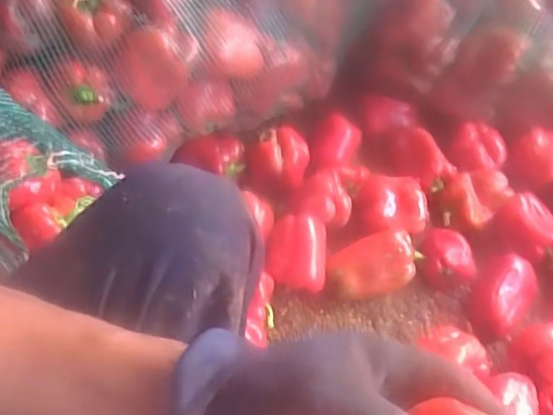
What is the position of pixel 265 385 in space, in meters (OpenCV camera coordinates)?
(-0.005, 0.082, 0.268)

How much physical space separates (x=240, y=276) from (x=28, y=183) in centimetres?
39.8

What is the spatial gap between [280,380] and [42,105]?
0.626 m

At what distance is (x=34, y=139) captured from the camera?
0.701 metres

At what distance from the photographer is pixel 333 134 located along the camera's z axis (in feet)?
3.103

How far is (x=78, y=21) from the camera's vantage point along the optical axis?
2.549ft

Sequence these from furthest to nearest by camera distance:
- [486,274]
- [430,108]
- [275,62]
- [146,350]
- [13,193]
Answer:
1. [430,108]
2. [275,62]
3. [486,274]
4. [13,193]
5. [146,350]

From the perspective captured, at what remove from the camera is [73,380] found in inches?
12.26

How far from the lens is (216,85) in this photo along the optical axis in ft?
2.667

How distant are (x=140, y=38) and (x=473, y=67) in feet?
1.671

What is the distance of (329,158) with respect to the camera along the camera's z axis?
37.45 inches

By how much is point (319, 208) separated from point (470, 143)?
270 mm

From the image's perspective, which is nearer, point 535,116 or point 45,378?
point 45,378

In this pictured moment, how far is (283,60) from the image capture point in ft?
2.807

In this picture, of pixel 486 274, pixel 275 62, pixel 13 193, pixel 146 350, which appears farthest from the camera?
pixel 275 62

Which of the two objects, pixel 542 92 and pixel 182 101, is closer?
pixel 182 101

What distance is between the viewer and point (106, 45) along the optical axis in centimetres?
77.8

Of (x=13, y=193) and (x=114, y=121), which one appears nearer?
(x=13, y=193)

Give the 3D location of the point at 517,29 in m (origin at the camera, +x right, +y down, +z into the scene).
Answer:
(0.363, -0.267, 0.878)

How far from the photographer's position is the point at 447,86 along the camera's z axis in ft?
3.130

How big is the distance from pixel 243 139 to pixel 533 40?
47.1 cm

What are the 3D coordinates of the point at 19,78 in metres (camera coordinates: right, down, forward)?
(-0.343, -0.172, 0.784)

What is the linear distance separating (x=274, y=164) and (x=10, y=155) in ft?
1.325
